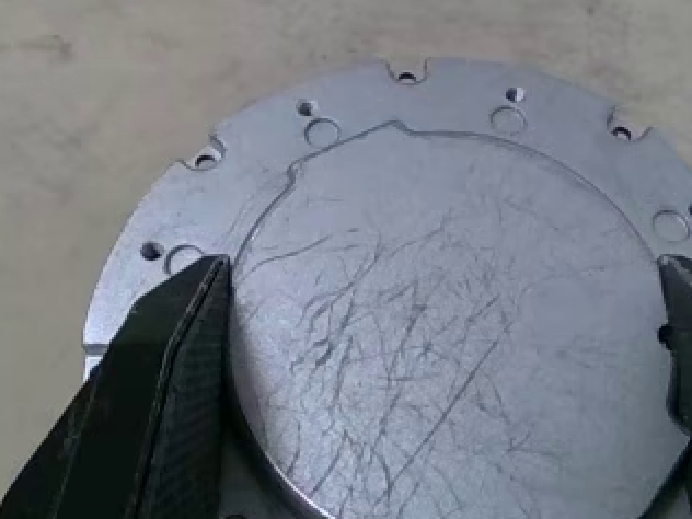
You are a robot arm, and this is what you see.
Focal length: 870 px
how far away is the round silver lid at x=450, y=366 from the camera in this shot
(a) 18.7 centimetres (b) 10.0 centimetres
b
Compute the depth difference, pixel x=544, y=47 minus pixel x=686, y=241.
(a) 5.7 centimetres (b) 3.2 centimetres
a
Pixel x=684, y=439 — depth?
(a) 19.7 centimetres (b) 9.6 centimetres
b
Is pixel x=476, y=489 set back farther from the camera than pixel x=592, y=53?
(a) No (b) Yes
a
Ranking pixel x=384, y=82 and pixel x=202, y=29 by distance from the camera, which comes out farther?
(a) pixel x=202, y=29 (b) pixel x=384, y=82
a
How far is pixel x=384, y=82 from the round silver lid at x=450, y=366?
(a) 4.4 centimetres (b) 2.9 centimetres
a
